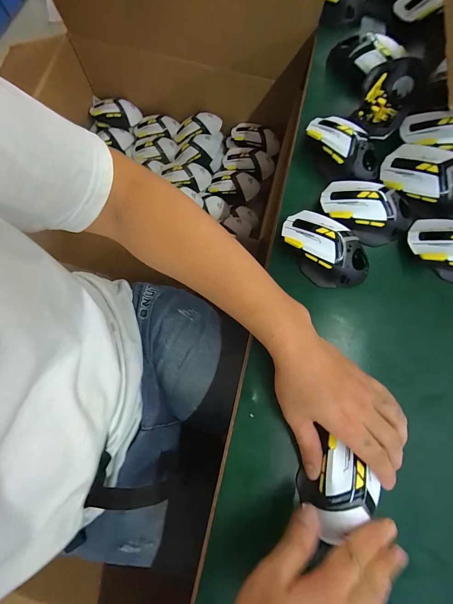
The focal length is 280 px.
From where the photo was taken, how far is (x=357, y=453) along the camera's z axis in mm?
272

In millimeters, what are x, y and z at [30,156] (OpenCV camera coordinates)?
(-140, -104, 200)

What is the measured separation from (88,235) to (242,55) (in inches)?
18.08

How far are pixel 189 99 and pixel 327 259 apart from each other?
587 mm

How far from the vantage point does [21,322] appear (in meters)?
0.224

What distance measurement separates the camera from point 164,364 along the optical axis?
0.403 m

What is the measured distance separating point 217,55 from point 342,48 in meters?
0.270

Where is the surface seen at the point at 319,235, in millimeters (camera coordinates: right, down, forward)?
(111, -80, 336)

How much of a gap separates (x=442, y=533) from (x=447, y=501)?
3.0 centimetres

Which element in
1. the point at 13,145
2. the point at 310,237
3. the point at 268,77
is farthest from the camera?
the point at 268,77

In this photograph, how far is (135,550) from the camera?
1.240ft

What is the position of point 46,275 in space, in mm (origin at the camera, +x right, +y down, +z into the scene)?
(-164, -24, 256)

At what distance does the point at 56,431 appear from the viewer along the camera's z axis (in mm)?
267

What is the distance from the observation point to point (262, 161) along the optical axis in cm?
64.7

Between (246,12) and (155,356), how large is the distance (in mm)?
591

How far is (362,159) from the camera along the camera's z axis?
0.360 m

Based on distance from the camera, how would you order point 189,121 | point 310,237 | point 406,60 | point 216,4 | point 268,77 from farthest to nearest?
1. point 189,121
2. point 268,77
3. point 216,4
4. point 406,60
5. point 310,237

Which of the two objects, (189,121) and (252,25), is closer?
(252,25)

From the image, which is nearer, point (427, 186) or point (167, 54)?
point (427, 186)

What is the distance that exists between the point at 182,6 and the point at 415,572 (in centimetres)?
85.4

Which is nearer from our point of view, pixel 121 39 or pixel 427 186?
pixel 427 186

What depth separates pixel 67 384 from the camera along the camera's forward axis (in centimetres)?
27.7

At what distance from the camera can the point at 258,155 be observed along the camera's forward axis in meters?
0.646
